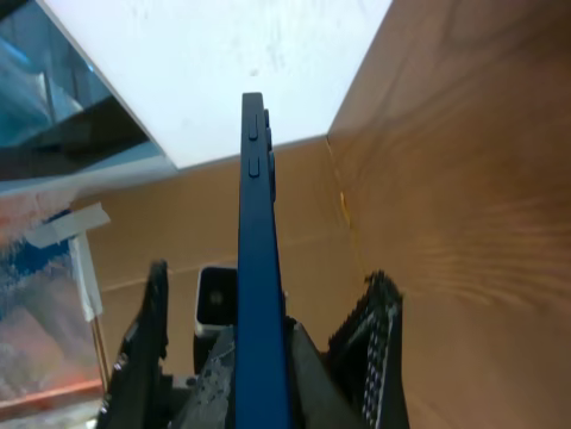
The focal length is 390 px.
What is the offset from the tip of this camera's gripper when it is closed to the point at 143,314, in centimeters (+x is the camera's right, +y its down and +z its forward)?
(-4.3, 0.2, 4.1)

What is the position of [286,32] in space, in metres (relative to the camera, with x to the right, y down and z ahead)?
(0.000, -0.224, 0.476)

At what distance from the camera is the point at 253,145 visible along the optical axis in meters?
0.127

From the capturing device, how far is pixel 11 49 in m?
0.430

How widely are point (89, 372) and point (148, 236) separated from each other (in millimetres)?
318

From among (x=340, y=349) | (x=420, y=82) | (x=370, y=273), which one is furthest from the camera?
(x=370, y=273)

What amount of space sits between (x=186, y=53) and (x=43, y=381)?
2.507ft

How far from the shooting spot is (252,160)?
0.121 metres

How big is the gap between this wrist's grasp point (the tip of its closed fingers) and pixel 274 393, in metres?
0.030

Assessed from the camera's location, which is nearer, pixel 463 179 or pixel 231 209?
pixel 463 179

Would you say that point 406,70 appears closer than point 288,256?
Yes

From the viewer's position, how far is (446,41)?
37.3cm

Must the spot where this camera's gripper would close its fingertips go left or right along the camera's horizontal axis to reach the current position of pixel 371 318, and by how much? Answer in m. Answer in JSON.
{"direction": "right", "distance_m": 0.045}

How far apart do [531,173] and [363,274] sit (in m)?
0.567

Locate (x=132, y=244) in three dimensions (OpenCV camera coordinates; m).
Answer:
(-0.347, 0.069, 0.847)

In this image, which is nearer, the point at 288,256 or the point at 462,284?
the point at 462,284

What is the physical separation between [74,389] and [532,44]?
94.9 centimetres

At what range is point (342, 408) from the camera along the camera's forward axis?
6.0 centimetres

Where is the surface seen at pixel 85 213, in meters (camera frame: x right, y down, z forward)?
(-0.461, -0.001, 0.848)

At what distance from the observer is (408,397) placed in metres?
0.752

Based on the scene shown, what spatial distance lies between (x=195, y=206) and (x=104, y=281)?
0.265 metres

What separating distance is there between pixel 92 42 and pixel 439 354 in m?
0.604

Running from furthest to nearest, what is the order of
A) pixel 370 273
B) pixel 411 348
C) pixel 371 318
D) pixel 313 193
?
pixel 313 193 > pixel 370 273 > pixel 411 348 > pixel 371 318

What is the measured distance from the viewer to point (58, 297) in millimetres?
818

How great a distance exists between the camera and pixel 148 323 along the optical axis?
135 mm

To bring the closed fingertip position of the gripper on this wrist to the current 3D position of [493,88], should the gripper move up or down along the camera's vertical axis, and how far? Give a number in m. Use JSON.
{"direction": "up", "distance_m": 0.137}

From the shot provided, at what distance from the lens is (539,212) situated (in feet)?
1.030
